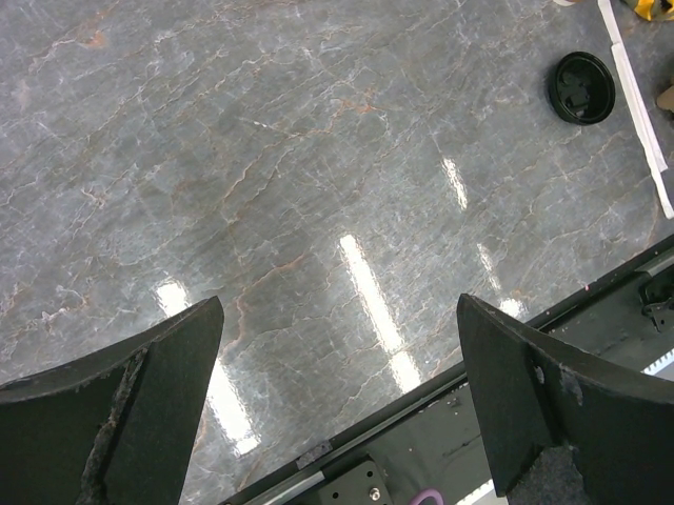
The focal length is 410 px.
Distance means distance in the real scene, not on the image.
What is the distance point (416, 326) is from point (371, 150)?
19.5 cm

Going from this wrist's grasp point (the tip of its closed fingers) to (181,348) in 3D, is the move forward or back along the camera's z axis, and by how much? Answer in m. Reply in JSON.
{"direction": "back", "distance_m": 0.037}

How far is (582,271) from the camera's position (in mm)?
515

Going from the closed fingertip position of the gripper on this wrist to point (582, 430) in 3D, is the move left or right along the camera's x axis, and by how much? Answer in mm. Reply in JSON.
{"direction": "right", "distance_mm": 44}

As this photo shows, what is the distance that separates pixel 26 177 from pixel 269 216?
0.685ft

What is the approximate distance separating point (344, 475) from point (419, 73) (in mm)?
435

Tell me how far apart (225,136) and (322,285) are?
174 millimetres

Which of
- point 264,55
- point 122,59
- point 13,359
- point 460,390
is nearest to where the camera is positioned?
point 13,359

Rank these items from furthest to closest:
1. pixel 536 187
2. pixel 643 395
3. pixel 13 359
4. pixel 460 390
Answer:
1. pixel 536 187
2. pixel 460 390
3. pixel 13 359
4. pixel 643 395

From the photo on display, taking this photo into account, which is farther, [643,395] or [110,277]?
[110,277]

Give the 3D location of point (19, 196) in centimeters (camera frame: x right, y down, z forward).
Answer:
(-27.7, -4.9, 34.9)

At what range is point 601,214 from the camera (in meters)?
0.525

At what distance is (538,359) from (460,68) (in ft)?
1.498

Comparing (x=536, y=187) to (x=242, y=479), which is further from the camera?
(x=536, y=187)

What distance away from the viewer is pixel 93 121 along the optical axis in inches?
14.36

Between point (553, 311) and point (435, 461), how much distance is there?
228mm

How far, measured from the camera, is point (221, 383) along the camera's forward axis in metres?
0.393

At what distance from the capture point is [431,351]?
1.492ft

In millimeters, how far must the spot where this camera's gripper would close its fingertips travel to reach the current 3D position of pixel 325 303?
275

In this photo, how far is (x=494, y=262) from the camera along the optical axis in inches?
18.84

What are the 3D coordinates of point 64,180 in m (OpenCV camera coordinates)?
(-0.244, -0.065, 0.358)

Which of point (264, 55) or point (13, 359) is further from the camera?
point (264, 55)

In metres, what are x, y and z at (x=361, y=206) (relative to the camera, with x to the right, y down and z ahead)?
(0.020, -0.050, 0.434)

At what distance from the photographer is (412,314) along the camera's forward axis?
1.472 feet

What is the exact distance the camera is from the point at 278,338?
408mm

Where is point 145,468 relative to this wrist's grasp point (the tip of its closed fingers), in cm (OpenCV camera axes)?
(-4.3, 3.0, -5.7)

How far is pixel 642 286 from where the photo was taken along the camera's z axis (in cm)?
53.7
